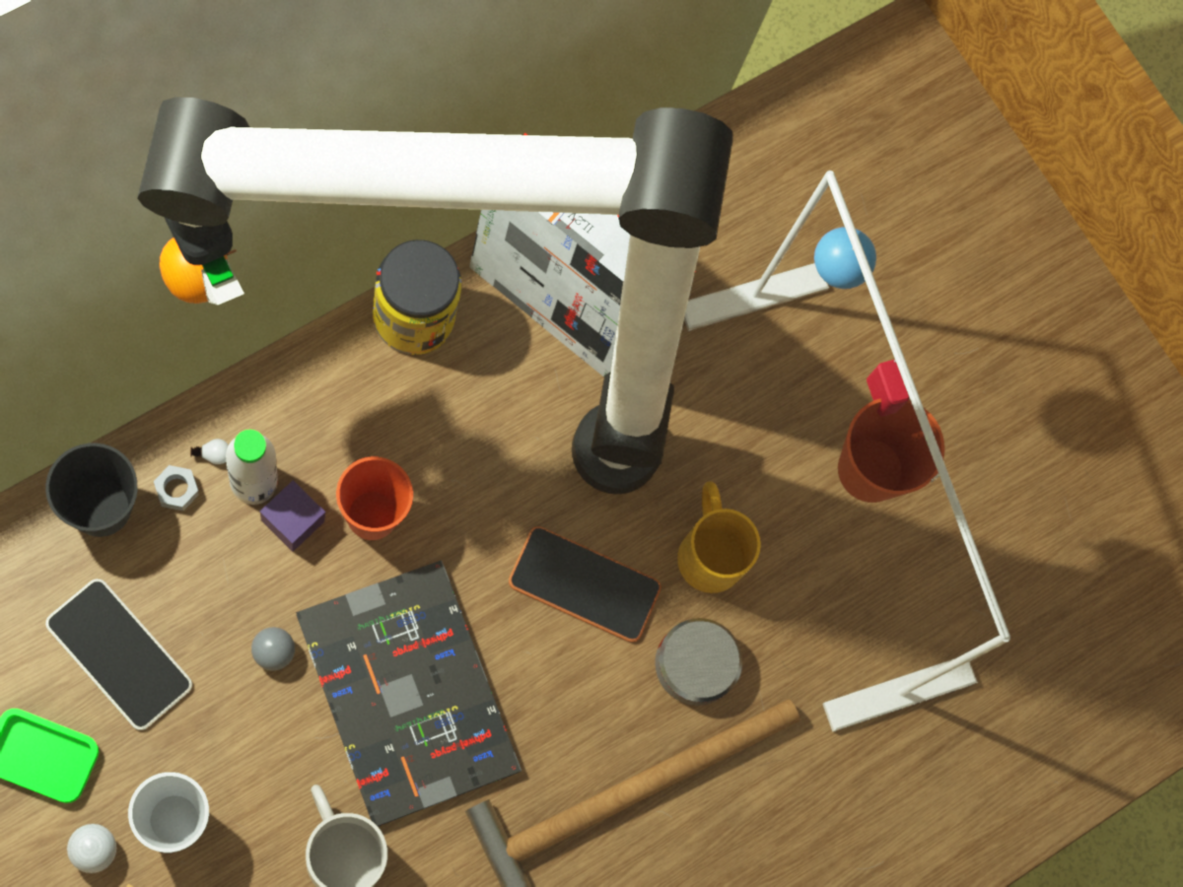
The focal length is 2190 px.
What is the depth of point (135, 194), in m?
2.200
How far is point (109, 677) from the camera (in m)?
2.143
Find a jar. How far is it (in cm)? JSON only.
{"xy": [416, 297], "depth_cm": 214.8}
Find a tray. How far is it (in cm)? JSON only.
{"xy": [44, 756], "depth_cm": 212.2}
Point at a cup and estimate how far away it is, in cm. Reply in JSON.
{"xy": [93, 489], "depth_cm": 219.1}
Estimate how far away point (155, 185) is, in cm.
165.1
